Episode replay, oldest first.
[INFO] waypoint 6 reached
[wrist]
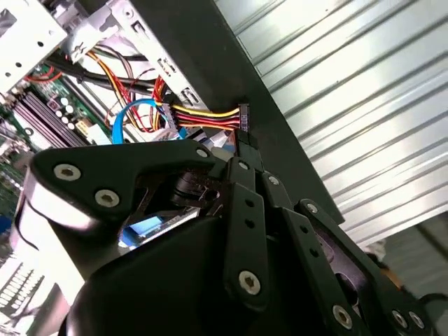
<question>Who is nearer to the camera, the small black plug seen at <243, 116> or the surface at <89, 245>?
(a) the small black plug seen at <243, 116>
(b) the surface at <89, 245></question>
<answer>b</answer>
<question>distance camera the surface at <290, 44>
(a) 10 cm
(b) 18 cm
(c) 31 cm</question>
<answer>c</answer>
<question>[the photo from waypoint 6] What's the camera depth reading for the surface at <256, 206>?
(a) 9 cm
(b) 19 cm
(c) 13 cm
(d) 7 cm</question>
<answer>a</answer>
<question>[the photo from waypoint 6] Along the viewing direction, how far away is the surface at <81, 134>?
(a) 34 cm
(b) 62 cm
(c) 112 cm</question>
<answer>a</answer>
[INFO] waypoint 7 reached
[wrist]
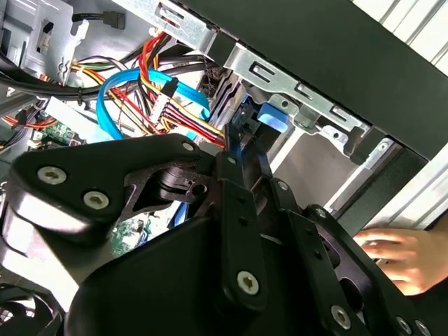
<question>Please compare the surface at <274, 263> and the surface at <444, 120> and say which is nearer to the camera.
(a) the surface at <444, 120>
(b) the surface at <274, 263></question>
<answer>b</answer>
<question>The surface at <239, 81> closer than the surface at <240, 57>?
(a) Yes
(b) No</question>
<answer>b</answer>
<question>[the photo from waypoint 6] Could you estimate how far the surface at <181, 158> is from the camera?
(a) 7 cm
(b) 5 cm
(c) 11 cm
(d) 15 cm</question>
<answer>c</answer>
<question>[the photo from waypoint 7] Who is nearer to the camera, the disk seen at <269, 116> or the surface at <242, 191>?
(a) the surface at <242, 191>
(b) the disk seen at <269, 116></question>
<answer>a</answer>
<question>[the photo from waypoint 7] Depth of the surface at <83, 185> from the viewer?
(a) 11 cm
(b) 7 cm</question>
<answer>b</answer>
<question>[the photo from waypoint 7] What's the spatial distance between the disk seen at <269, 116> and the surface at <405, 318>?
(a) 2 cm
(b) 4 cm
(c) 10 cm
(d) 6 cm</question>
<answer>c</answer>
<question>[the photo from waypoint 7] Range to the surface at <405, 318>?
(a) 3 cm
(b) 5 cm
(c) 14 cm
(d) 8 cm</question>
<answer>d</answer>
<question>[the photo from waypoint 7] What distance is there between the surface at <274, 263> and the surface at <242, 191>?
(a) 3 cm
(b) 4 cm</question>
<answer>a</answer>
